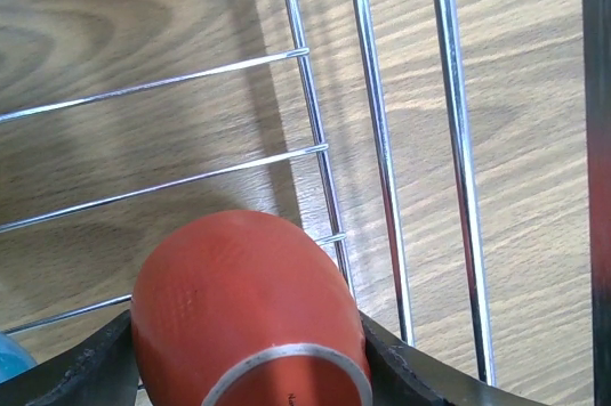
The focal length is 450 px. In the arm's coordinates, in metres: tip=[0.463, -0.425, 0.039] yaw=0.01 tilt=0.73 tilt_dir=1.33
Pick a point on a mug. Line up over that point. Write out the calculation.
Mug: pixel (249, 335)
Spot straight below the gripper: (244, 320)
Gap right in the image ~ -0.010 m
Gap up in the image ~ 0.014 m (measured in the arm's xy plane; from this camera angle, the point appears below the landing spot)
Image right, in the arm's axes = (cos(yaw), sin(yaw)) = (cos(0.01), sin(0.01)) = (1.000, 0.010)
Image up, in the arm's axes = (-sin(yaw), cos(yaw)) = (-0.010, 1.000)
Move = gap right * image right + gap up * image up = -0.010 * (1.000, 0.010) + 0.014 * (-0.010, 1.000) = (-0.010, 0.014) m
Goal = tip + move = (0.463, -0.425) + (-0.010, 0.014) = (0.453, -0.411) m
Distance to move = sqrt((-0.010)**2 + 0.014**2) = 0.017 m
Lined up already (within 0.02 m)? 0.017 < 0.02, so yes
